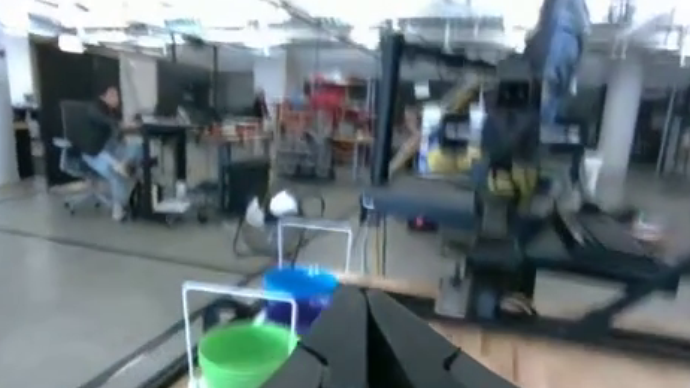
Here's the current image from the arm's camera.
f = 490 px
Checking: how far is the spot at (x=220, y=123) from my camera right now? 15.7 ft.
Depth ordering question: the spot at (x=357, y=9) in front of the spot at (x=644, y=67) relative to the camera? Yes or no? No.
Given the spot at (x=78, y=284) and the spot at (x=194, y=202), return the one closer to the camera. The spot at (x=78, y=284).
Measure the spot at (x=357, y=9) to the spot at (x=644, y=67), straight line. 7.4 ft.
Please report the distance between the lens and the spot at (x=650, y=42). 11.0 ft.
